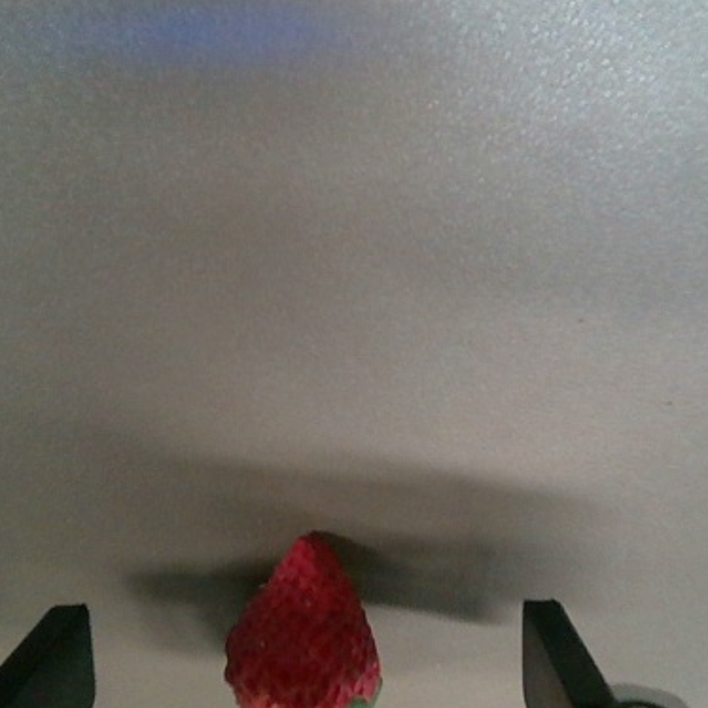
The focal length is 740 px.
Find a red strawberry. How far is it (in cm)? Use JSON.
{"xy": [303, 663], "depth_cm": 13.7}
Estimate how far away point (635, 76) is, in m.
0.118
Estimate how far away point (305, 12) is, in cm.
11.3
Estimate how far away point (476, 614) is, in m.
0.163
